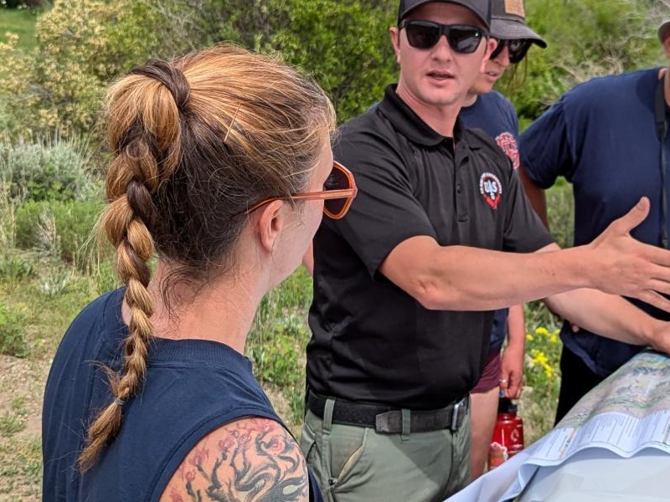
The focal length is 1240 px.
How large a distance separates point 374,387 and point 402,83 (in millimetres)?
624

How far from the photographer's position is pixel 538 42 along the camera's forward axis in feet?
11.8

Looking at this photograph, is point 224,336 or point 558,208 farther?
point 558,208

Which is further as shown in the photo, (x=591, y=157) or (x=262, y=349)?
(x=262, y=349)

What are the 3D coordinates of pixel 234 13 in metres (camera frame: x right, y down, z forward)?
(-0.59, -1.39, 7.36)

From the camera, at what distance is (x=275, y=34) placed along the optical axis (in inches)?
282

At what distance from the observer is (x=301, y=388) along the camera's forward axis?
207 inches

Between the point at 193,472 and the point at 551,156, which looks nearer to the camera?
the point at 193,472

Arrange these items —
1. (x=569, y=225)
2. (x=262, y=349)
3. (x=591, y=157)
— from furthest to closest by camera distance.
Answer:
(x=569, y=225), (x=262, y=349), (x=591, y=157)

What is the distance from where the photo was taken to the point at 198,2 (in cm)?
747

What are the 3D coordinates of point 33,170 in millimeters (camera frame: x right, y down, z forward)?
(-1728, -466, 7341)

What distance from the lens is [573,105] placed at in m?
3.19

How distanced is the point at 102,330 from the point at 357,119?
3.52 feet

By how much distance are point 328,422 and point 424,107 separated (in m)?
0.64

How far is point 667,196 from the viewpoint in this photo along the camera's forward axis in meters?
3.02

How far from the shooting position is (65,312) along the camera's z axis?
6138mm

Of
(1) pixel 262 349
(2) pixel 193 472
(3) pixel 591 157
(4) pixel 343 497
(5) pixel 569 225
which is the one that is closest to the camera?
(2) pixel 193 472

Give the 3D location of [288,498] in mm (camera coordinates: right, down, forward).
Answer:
(-45, 246, 1243)

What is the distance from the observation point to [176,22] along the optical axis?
7.42m

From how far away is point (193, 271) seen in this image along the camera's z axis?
55.0 inches

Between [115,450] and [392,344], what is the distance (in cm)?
104

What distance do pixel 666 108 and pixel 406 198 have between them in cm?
113

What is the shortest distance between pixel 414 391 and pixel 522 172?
1.25 meters
